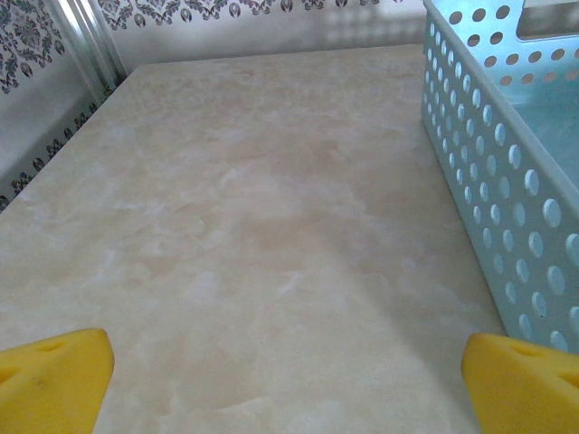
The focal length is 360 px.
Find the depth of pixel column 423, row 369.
15.1 cm
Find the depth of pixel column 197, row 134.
30.7 cm
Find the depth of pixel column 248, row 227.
22.2 cm
